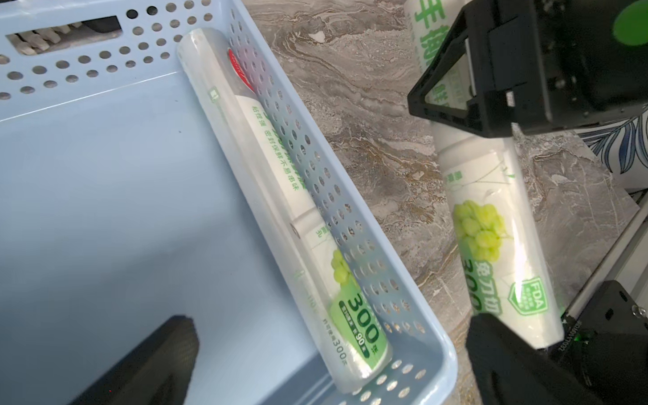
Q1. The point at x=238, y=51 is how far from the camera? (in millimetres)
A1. 269 millimetres

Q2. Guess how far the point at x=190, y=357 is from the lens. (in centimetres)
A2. 10.3 centimetres

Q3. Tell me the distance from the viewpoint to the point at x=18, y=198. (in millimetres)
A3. 227 millimetres

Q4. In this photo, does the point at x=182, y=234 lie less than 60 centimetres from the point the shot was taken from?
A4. yes

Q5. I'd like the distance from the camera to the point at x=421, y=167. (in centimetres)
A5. 32.8 centimetres

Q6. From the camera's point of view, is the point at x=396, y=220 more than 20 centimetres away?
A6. yes

